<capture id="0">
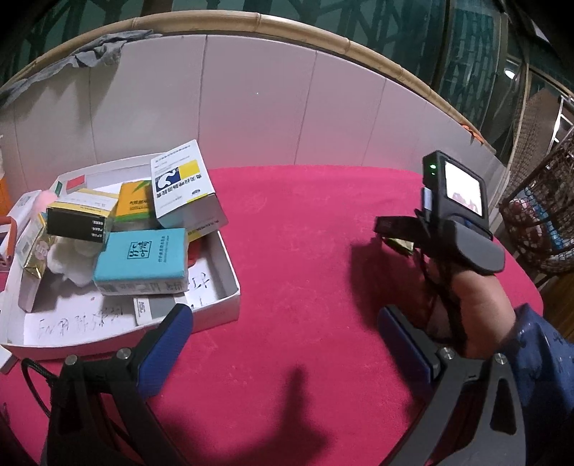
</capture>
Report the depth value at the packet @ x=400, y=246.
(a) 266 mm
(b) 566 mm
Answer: (a) 266 mm
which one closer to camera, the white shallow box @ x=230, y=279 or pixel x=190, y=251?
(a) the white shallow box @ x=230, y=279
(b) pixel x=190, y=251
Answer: (a) the white shallow box @ x=230, y=279
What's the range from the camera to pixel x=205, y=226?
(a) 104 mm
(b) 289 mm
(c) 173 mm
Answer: (c) 173 mm
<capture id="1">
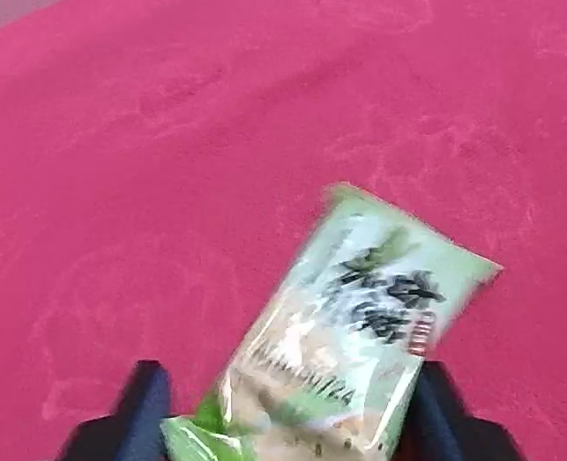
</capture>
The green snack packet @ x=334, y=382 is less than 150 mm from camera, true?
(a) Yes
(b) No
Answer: (a) Yes
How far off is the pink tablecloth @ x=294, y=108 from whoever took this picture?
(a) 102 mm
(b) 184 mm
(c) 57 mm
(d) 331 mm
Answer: (b) 184 mm
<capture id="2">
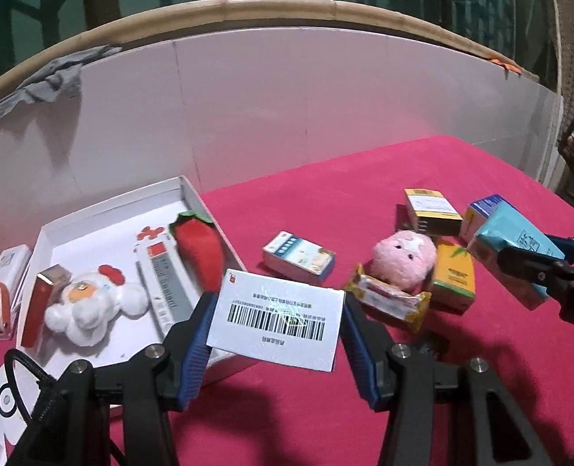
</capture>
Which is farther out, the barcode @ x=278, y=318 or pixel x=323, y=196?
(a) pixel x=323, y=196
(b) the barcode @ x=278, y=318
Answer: (a) pixel x=323, y=196
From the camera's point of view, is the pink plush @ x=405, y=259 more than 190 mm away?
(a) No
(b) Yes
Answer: (b) Yes
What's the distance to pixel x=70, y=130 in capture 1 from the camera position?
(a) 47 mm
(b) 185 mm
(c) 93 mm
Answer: (b) 185 mm
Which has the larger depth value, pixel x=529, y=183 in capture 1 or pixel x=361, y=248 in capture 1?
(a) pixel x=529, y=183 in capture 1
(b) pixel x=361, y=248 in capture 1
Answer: (a) pixel x=529, y=183 in capture 1
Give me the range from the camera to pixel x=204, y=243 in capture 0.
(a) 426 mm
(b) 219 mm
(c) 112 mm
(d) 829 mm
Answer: (b) 219 mm
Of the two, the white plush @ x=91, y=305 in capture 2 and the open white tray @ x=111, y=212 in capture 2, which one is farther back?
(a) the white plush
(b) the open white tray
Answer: (b) the open white tray
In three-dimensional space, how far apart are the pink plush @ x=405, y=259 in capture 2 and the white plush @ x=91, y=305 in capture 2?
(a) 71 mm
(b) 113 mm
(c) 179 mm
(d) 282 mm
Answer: (d) 282 mm
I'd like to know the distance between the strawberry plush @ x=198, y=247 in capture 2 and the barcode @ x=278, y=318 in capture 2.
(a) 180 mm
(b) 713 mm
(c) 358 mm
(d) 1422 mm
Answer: (a) 180 mm
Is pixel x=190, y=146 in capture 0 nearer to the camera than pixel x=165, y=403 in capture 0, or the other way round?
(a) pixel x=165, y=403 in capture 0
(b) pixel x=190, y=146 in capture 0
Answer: (a) pixel x=165, y=403 in capture 0
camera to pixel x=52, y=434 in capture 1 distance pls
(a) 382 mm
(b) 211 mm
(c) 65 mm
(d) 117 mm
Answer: (d) 117 mm
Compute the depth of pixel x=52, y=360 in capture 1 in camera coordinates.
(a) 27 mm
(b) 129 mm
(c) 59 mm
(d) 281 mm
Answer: (b) 129 mm
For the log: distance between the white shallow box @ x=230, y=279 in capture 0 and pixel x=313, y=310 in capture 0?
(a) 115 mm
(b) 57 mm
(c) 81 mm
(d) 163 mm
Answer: (c) 81 mm
